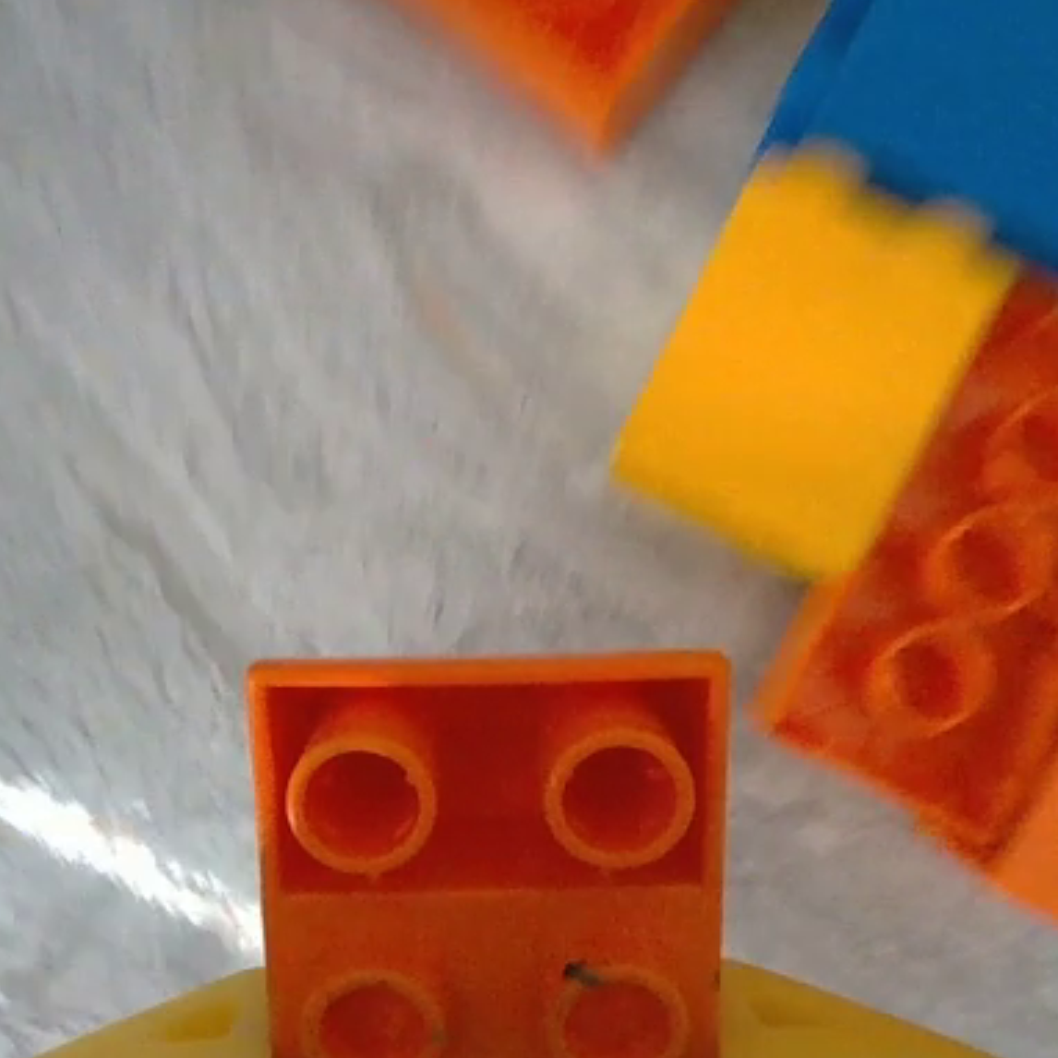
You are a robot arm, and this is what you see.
Query: Relative to where the yellow lego at (843,308) is, is the orange lego at (491,835) closer to the lens or farther from it?
Result: closer
Query: Using the wrist camera's axes, express the position of the yellow lego at (843,308) relative to the orange brick at (934,671) as left/right, up/down and forward/back distances. In cm, please. Roughly is fine. Positive means right and up and forward.
Result: (-2, +4, -1)
Query: Compared with 6 centimeters, is the yellow lego at (843,308) wider? Return a boolean.
Result: False
Query: Which horizontal direction in the frame leads the orange lego at (491,835) to the orange brick at (934,671)?
Result: right
Query: in the photo, does the orange lego at (491,835) have to go down or up to get to the yellow lego at (843,308)?
Result: up
